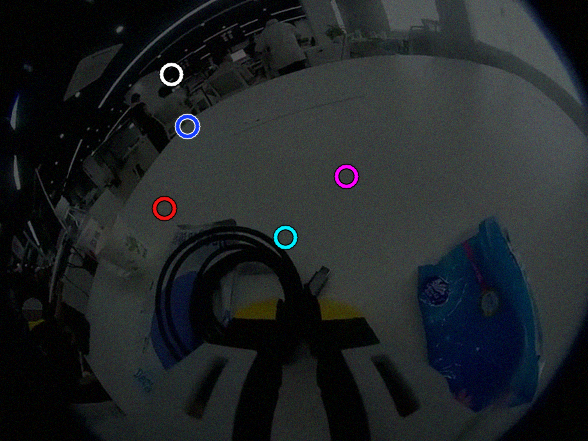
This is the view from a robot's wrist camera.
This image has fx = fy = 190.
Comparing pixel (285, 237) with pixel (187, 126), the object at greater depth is pixel (187, 126).
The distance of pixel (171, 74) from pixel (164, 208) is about 3.812 m.
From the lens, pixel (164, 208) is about 0.304 m away.
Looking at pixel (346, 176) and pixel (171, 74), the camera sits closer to pixel (346, 176).
